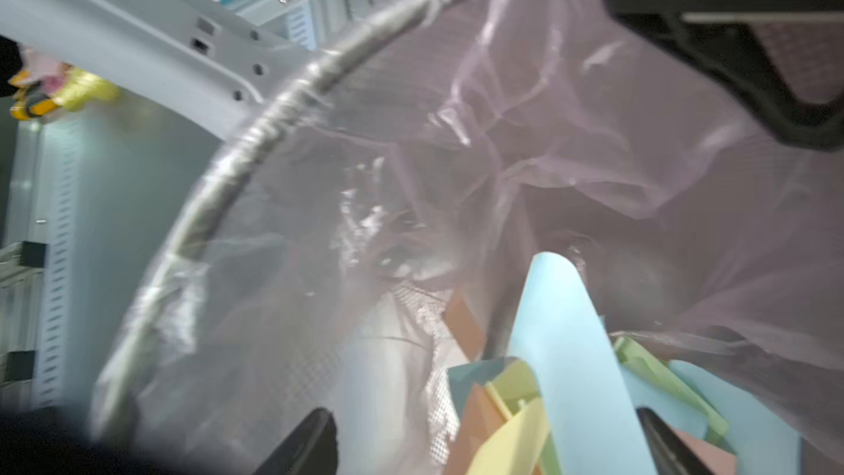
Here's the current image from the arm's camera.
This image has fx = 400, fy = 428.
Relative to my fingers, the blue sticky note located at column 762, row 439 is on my right.
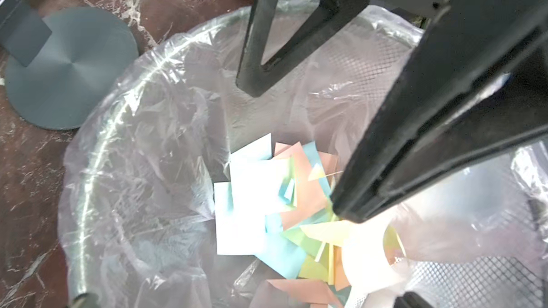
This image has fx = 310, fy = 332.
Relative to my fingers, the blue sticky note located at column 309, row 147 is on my right.
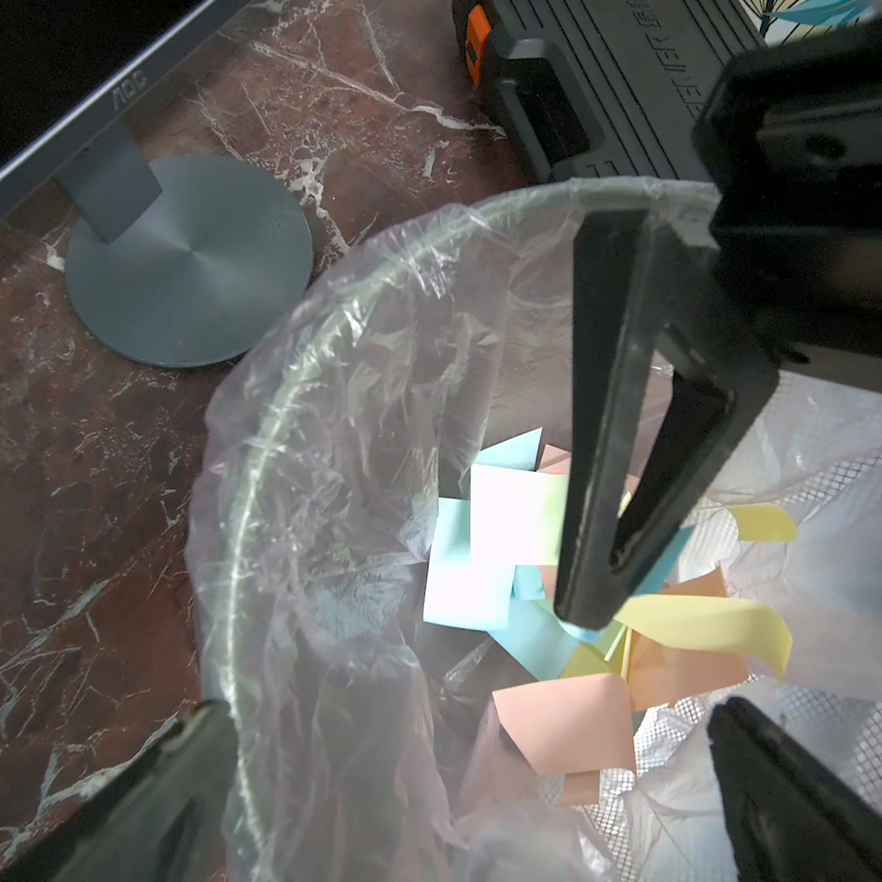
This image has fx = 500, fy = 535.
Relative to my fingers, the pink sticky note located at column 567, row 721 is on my right.
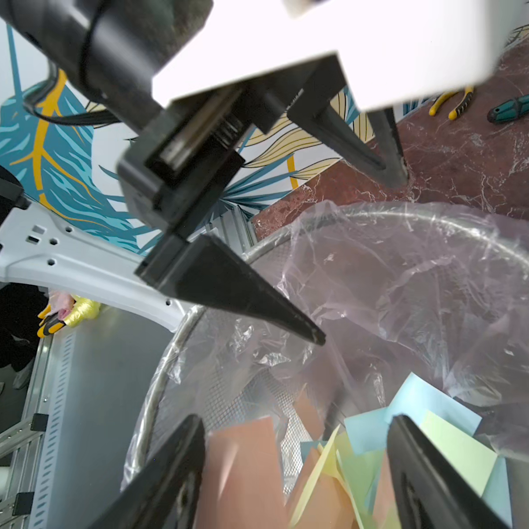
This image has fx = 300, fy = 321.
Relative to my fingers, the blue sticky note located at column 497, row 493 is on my right.
